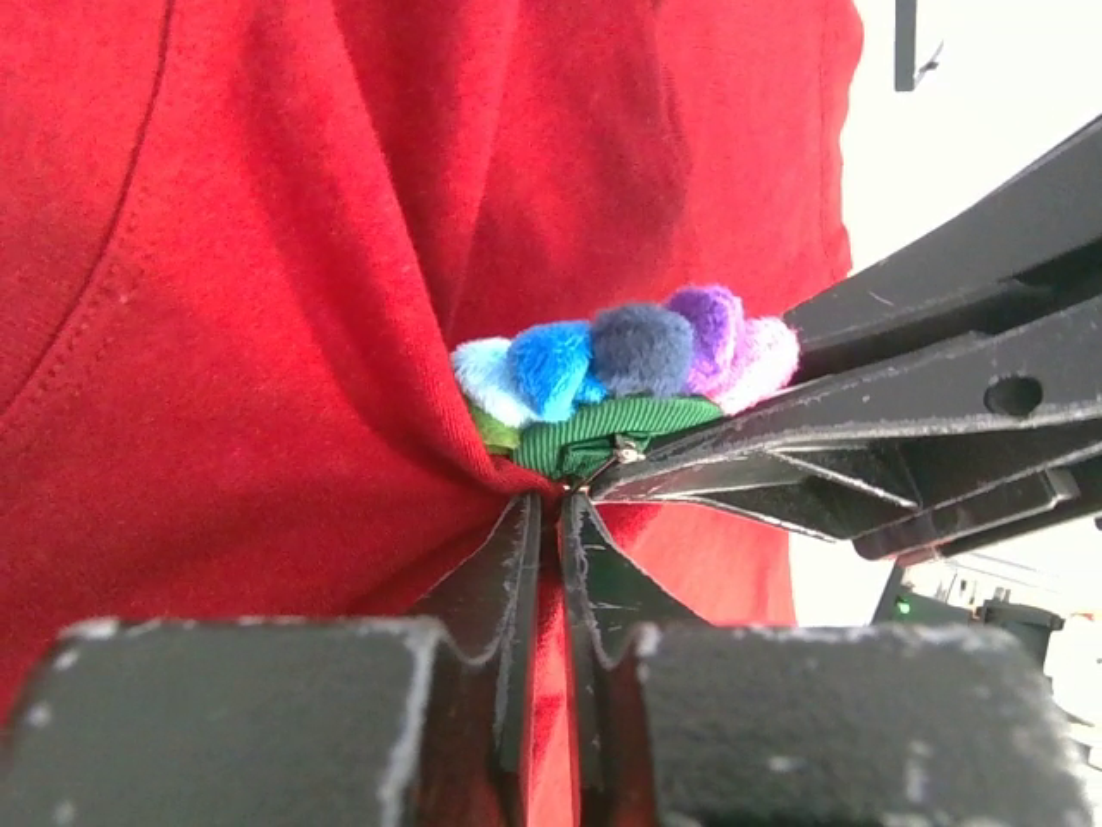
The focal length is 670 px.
Operator: Work out how far the garment located at (259, 259) is from the camera's viewpoint.
Robot: Depth: 0.097m.
Operator: how far away is the brooch located at (620, 354) from the camera in this shot
Robot: I'd say 0.114m.
Operator: Looking at this picture, how long is the brooch located at (620, 354)?
Robot: Best guess, 0.064m.
